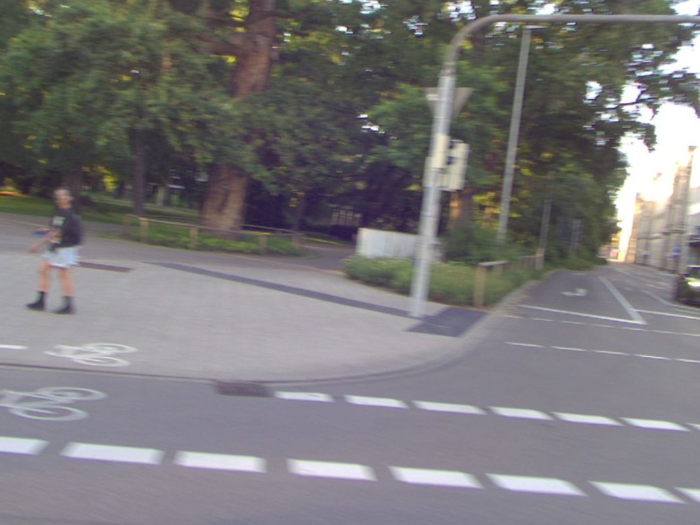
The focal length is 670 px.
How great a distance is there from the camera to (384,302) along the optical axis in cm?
1405

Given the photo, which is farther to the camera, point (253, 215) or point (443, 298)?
point (253, 215)

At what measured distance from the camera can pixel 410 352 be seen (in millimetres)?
8940

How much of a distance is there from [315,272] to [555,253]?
3655 centimetres

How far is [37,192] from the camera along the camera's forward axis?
55.6m

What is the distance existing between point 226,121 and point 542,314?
1030cm

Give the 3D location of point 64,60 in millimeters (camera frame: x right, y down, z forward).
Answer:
(-8883, -6044, 20435)

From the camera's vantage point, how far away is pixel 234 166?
20147mm

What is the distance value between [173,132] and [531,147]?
16682mm

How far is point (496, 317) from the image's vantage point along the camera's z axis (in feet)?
46.1

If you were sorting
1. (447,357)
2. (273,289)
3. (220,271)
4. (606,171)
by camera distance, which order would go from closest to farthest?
(447,357), (273,289), (220,271), (606,171)

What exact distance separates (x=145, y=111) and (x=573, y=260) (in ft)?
148

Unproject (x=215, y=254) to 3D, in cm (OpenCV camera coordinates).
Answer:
(-442, -27, 2181)

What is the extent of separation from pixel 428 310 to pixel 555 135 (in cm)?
1890

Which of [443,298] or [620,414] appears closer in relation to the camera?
[620,414]

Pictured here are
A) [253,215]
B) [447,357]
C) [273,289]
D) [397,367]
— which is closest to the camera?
[397,367]

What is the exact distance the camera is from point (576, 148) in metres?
30.6

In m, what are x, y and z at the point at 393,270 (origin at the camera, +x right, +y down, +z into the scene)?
(1.04, 0.18, 16.22)

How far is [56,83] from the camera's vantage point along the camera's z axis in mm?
21790

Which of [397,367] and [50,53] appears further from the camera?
[50,53]

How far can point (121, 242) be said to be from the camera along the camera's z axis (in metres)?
21.9

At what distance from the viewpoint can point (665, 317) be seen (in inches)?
742

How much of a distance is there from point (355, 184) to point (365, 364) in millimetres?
56862
